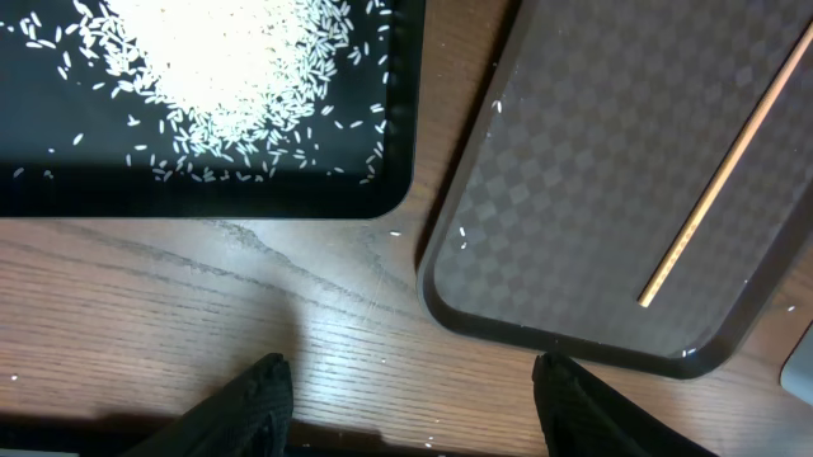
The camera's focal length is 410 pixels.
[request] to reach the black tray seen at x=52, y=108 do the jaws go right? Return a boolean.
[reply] False
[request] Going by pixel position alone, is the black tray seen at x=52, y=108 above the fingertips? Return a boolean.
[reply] True.
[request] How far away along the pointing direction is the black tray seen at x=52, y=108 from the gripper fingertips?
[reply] Around 13.9 centimetres forward.
